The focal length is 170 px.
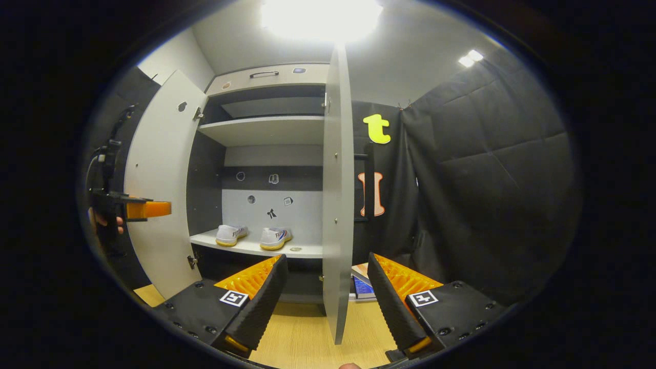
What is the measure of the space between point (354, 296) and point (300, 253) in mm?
429

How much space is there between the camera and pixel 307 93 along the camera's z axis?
1.664 ft

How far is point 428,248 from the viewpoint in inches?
31.87

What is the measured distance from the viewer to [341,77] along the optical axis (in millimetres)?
191

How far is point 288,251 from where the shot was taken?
445mm

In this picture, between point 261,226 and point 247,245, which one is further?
point 261,226

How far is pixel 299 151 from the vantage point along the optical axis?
70.0 cm

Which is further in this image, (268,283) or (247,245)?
(247,245)

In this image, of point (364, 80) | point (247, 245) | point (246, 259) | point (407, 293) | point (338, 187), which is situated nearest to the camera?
point (407, 293)

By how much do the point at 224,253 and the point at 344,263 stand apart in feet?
2.196

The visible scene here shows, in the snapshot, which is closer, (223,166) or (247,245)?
(247,245)

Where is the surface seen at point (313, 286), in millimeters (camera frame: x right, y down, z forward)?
(-56, 394, 483)

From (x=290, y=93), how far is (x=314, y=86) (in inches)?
3.89

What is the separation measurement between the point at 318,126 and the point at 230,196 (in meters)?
0.515

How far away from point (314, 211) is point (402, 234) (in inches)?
25.86

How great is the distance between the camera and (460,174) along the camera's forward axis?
2.006 ft

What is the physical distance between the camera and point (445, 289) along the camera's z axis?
2.36 inches

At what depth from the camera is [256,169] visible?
673 millimetres

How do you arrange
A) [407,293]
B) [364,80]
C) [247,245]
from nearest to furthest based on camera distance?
[407,293] → [247,245] → [364,80]

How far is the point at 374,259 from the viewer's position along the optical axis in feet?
0.434

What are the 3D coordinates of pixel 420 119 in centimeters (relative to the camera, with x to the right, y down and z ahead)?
(60.4, -52.3, 87.4)

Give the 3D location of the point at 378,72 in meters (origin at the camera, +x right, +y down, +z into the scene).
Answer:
(0.433, -1.162, 1.050)

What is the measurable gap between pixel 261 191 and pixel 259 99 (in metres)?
0.443
